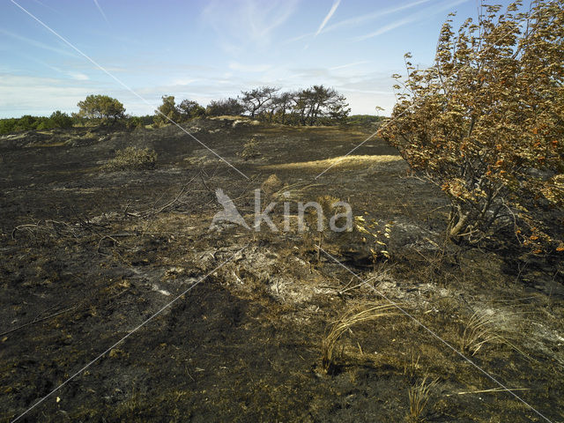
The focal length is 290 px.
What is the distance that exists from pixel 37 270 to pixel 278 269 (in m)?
4.34

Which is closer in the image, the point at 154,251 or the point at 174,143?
the point at 154,251

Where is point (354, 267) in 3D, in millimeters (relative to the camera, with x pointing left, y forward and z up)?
(-1387, 5605, -1067)

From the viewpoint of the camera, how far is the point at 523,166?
473 centimetres

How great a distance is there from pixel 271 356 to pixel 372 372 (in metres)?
1.15

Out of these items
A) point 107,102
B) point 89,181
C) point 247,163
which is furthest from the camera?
point 107,102

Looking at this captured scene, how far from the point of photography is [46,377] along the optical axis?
308 centimetres

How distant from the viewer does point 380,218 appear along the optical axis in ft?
25.1

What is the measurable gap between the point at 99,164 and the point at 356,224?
18.4 metres

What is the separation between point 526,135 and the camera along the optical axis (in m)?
4.04

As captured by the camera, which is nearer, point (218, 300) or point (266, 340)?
point (266, 340)

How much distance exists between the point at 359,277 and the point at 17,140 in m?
33.8

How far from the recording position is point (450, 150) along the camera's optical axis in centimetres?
557

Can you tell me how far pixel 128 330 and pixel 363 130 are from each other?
27.2m

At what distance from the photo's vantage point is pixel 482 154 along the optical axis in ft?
16.7

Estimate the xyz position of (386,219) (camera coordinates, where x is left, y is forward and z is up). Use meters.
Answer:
(-2.69, 7.58, -0.22)

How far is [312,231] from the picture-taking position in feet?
22.9

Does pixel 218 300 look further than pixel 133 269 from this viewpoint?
No

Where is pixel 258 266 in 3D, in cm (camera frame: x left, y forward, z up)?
(45, 560, -105)

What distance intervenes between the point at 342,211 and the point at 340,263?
2.44 metres

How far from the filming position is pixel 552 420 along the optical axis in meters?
2.71

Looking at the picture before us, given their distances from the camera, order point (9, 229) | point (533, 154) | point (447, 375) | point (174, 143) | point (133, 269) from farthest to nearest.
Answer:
point (174, 143), point (9, 229), point (133, 269), point (533, 154), point (447, 375)

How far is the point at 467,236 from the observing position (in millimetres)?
6582
